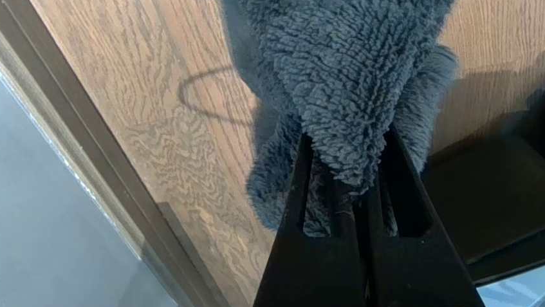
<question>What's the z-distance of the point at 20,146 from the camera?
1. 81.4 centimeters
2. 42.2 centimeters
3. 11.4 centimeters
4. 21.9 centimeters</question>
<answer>2</answer>
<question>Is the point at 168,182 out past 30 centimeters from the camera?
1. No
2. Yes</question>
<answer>2</answer>
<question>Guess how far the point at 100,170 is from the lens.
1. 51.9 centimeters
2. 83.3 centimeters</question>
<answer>1</answer>
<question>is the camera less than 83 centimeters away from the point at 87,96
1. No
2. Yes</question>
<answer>2</answer>
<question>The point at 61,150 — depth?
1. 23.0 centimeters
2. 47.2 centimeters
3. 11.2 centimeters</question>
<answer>2</answer>
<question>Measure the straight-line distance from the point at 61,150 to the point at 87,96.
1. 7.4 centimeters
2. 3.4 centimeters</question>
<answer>1</answer>
